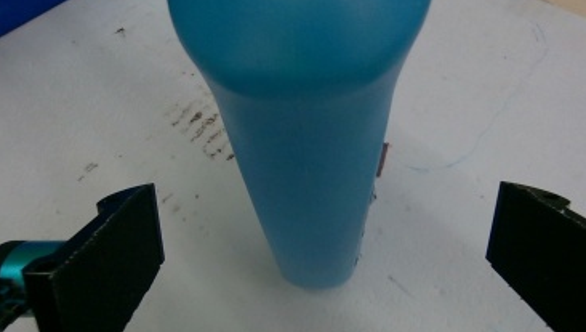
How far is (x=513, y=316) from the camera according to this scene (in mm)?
175

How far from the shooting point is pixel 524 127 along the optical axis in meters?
0.233

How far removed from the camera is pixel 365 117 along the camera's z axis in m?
0.070

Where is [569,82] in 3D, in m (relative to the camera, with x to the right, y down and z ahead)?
(0.195, -0.059, 0.249)

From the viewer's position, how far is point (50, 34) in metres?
0.319

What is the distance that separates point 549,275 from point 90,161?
0.260 m

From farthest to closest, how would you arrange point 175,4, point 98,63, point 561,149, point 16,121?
point 98,63 → point 16,121 → point 561,149 → point 175,4

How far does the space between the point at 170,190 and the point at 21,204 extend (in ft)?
0.336

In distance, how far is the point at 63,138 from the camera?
0.254 m

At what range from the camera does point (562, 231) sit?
0.074 m

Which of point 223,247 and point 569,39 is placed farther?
point 569,39

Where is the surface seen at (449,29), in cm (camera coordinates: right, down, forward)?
(12.6, -11.0, 28.5)

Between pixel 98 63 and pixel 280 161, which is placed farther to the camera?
pixel 98 63

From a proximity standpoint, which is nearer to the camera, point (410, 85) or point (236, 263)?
point (236, 263)

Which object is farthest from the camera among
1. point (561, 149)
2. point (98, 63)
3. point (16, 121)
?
point (98, 63)

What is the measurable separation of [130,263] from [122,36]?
0.292 meters

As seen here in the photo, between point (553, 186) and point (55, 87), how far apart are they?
36.7 centimetres

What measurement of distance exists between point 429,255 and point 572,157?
0.378 ft

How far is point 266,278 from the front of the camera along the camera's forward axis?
192 millimetres

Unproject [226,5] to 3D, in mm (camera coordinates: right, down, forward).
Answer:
(-11, -25, 55)

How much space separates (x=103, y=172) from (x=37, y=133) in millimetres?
72

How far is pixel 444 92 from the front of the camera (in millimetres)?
252

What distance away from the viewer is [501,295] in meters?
0.180
